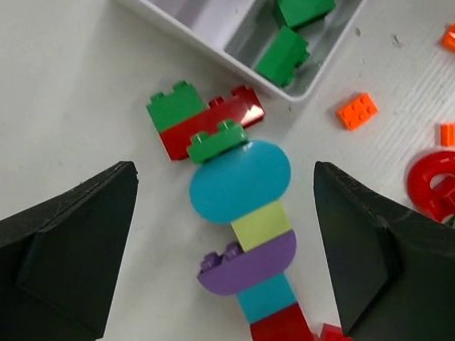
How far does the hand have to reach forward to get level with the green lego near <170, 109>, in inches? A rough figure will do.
Counting only the direction the gripper points, the green lego near <170, 109> is ahead of the jaw tips by 3 inches.
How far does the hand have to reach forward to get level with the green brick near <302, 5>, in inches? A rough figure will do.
Counting only the direction the gripper points, the green brick near <302, 5> is ahead of the jaw tips by 5 inches.
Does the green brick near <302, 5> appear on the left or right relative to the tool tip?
To bring the tool in line with the green brick near <302, 5>, nudge it right.
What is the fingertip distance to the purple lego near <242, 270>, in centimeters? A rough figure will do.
Straight-line range from the fingertips to the purple lego near <242, 270>: 10 centimeters.
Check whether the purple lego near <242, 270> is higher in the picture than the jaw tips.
No.
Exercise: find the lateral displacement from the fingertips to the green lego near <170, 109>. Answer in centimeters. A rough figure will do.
The side-to-side move that centers the gripper on the green lego near <170, 109> is 3 centimeters to the left.
